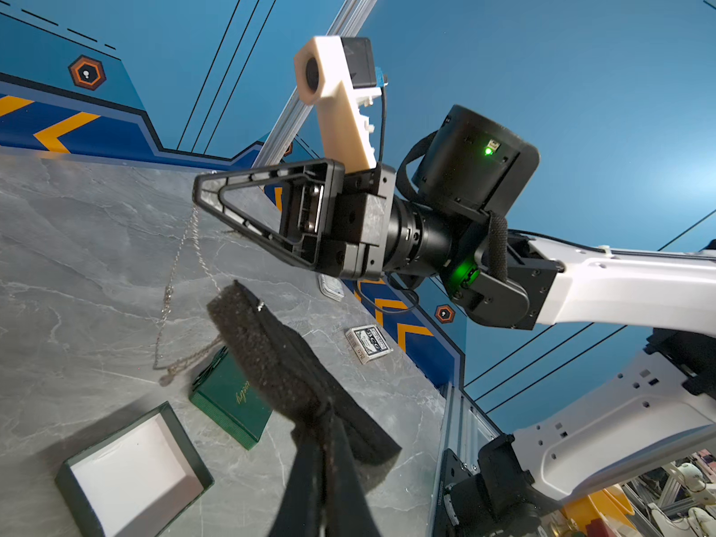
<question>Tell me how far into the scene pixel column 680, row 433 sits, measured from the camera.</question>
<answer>It's roughly 33.4 cm from the lens.</answer>
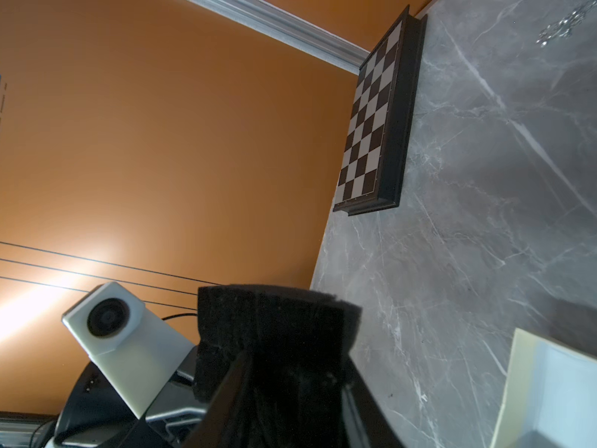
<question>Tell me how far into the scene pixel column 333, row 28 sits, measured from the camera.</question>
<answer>It's roughly 59.4 cm from the lens.</answer>
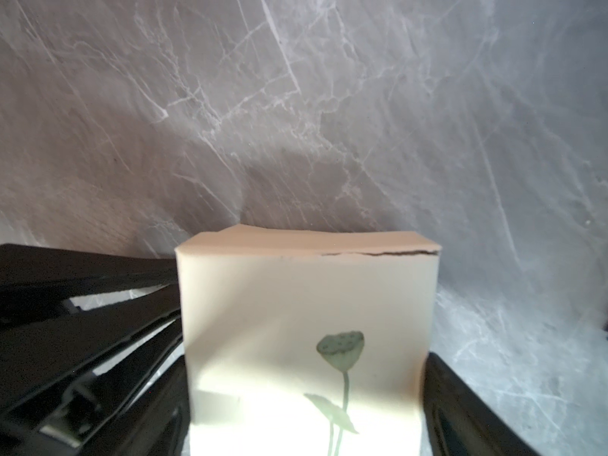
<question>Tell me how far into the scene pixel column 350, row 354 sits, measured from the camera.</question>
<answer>It's roughly 8.9 cm from the lens.</answer>
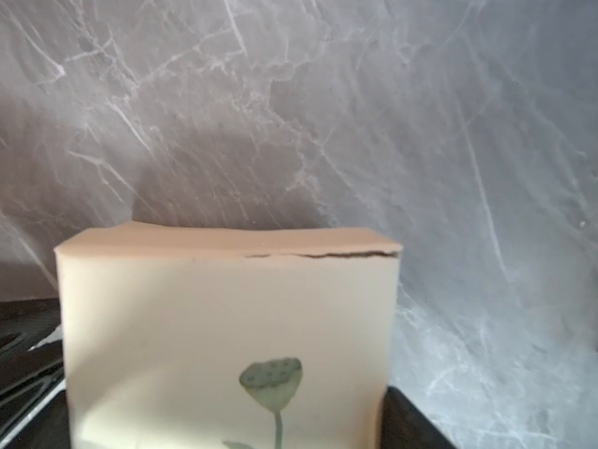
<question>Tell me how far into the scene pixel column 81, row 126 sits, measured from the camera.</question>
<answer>It's roughly 11.6 cm from the lens.</answer>
